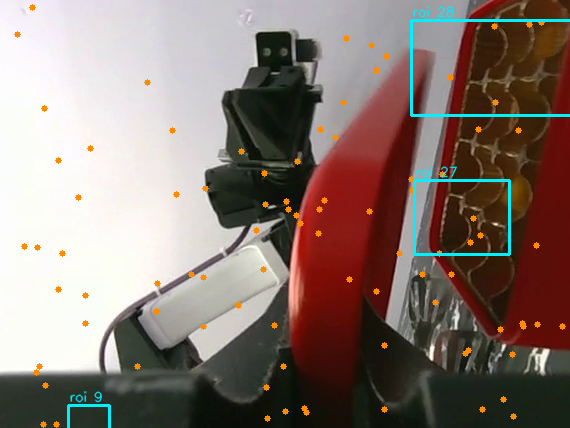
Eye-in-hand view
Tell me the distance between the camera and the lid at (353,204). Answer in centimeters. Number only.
9
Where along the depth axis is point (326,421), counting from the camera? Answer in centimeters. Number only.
9
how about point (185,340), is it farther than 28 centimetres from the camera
Yep
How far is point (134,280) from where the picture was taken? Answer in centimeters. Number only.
87
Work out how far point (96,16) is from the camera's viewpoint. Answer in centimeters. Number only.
67
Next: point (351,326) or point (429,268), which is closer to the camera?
point (351,326)
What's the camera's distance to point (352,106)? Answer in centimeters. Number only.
69
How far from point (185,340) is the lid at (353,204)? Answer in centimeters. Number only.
54
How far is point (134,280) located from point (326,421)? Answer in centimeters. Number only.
83
